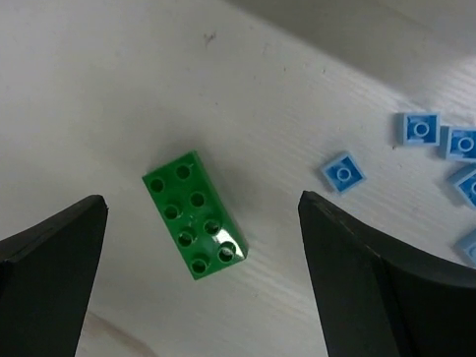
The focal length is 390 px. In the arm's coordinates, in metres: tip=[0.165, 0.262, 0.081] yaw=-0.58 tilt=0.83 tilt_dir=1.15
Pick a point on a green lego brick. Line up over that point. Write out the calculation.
Green lego brick: pixel (209, 242)
Going straight down, the gripper lands at: (225, 180)
Gap right in the image ≈ -0.007 m
Gap up in the image ≈ -0.031 m
Image right, in the arm's axes = (cos(yaw), sin(yaw)) = (cos(-0.58), sin(-0.58)) = (0.836, -0.548)
Image up, in the arm's axes = (-sin(yaw), cos(yaw)) = (0.548, 0.836)
Move = gap right · image right + gap up · image up = -0.007 · (0.836, -0.548) + (-0.031) · (0.548, 0.836) = (-0.023, -0.022) m
Goal = tip + move = (0.165, 0.262) + (-0.023, -0.022) = (0.142, 0.240) m
Length of the move = √((-0.023)² + (-0.022)²) = 0.032 m
Lined up before moving (within 0.02 m)? 0.032 ≥ 0.02, so no
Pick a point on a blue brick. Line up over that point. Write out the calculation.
Blue brick: pixel (343, 173)
Going straight down, the gripper lands at: (225, 180)
Gap right in the image ≈ 0.060 m
Gap up in the image ≈ 0.006 m
Image right, in the arm's axes = (cos(yaw), sin(yaw)) = (cos(-0.58), sin(-0.58)) = (0.836, -0.548)
Image up, in the arm's axes = (-sin(yaw), cos(yaw)) = (0.548, 0.836)
Move = gap right · image right + gap up · image up = 0.060 · (0.836, -0.548) + 0.006 · (0.548, 0.836) = (0.053, -0.028) m
Goal = tip + move = (0.165, 0.262) + (0.053, -0.028) = (0.218, 0.234) m
Length of the move = √(0.053² + (-0.028)²) = 0.060 m
Lined up before moving (within 0.02 m)? 0.060 ≥ 0.02, so no
